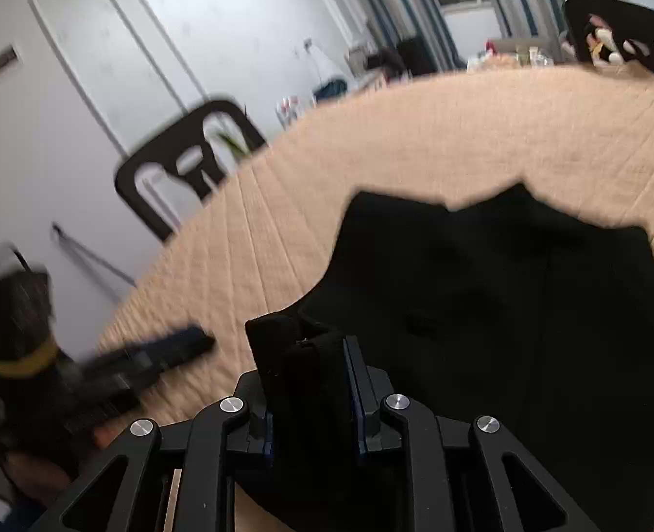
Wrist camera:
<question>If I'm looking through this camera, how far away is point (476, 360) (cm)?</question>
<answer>Estimated at 11.3 centimetres.</answer>
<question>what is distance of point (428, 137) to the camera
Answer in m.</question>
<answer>About 0.329 metres.</answer>
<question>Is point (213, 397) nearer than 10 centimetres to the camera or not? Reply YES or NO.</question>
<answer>NO</answer>
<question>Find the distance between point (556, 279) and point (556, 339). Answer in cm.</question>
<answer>Around 3.2 centimetres.</answer>
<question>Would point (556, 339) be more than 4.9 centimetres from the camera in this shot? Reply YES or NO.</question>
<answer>YES</answer>
